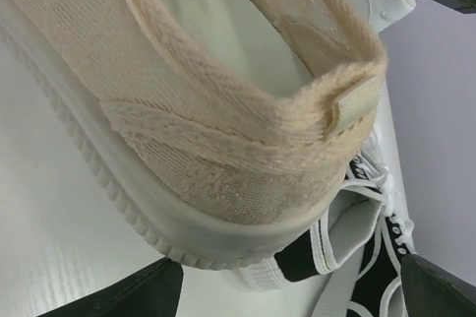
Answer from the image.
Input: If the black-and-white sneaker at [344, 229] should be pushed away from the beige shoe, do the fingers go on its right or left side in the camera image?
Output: left
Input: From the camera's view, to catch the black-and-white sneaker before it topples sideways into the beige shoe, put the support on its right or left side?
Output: left
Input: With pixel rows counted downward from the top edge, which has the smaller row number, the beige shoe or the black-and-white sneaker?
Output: the beige shoe
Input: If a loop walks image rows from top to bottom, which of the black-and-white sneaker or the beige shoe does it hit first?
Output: the beige shoe
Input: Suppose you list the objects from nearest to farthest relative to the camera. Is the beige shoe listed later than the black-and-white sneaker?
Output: no
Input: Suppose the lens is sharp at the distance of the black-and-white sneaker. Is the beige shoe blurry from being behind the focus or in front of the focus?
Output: in front of the focus
